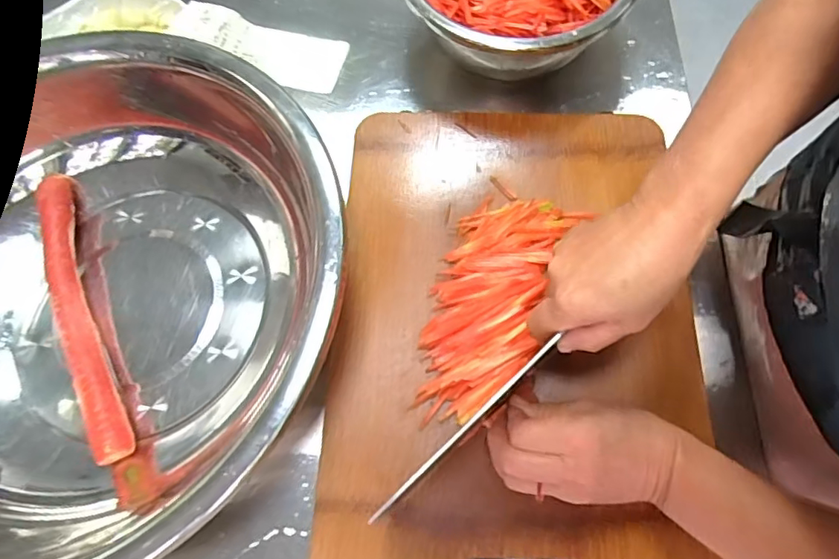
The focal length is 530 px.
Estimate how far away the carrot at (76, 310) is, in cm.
44.3
